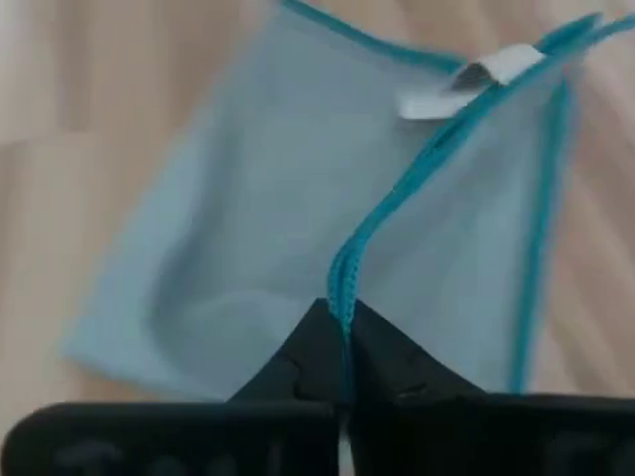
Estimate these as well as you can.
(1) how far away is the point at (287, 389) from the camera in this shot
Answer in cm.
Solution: 6.1
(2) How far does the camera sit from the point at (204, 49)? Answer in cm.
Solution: 23.2
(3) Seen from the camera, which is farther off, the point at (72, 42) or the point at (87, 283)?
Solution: point at (72, 42)
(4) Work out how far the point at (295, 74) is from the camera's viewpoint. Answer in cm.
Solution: 22.4
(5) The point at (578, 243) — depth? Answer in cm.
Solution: 18.4
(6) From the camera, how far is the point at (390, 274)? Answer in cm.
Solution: 17.4
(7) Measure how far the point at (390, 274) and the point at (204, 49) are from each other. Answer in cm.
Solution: 16.0
